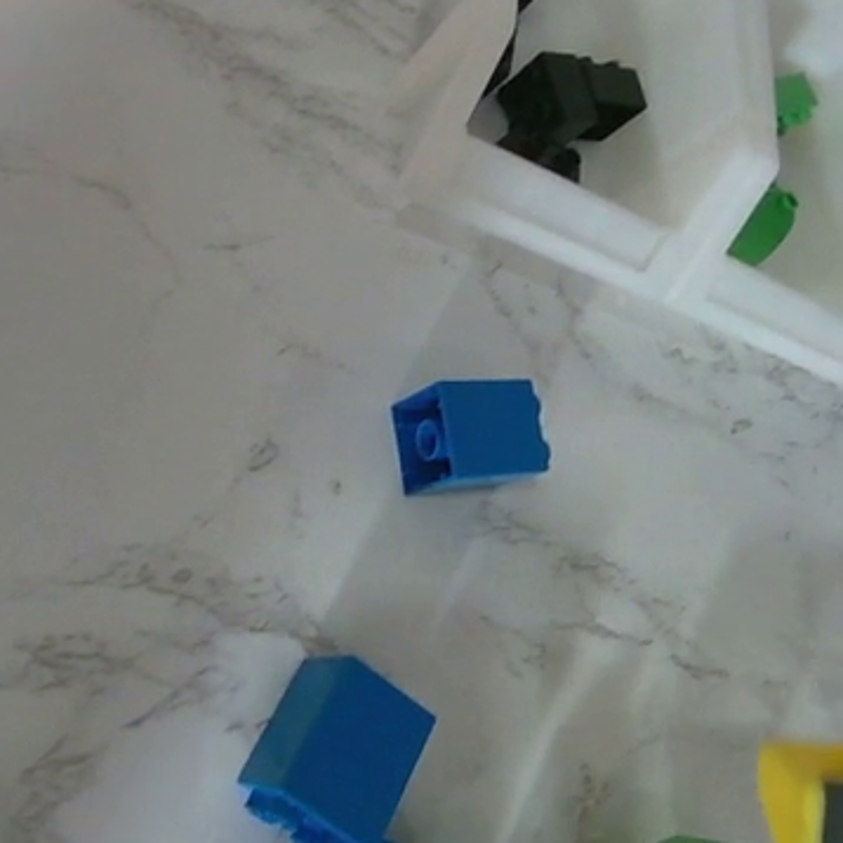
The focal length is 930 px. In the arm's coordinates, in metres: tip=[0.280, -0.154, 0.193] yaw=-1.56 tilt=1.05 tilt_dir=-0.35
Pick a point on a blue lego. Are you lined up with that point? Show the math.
Blue lego: at (465, 434)
Spot straight below the gripper: (44, 668)
Gap right in the image: about 0.110 m
Gap up in the image: about 0.073 m
Image right, in the arm's axes = (cos(yaw), sin(yaw)) = (cos(-1.56), sin(-1.56)) = (0.011, -1.000)
Image up, in the arm's axes = (-sin(yaw), cos(yaw)) = (1.000, 0.011)
Move = gap right * image right + gap up * image up = 0.110 * (0.011, -1.000) + 0.073 * (1.000, 0.011) = (0.074, -0.109) m
Goal = tip + move = (0.280, -0.154) + (0.074, -0.109) = (0.354, -0.263) m
Length of the move = sqrt(0.074^2 + (-0.109)^2) = 0.132 m
Lined up (within 0.02 m)? 0.132 >= 0.02, so no
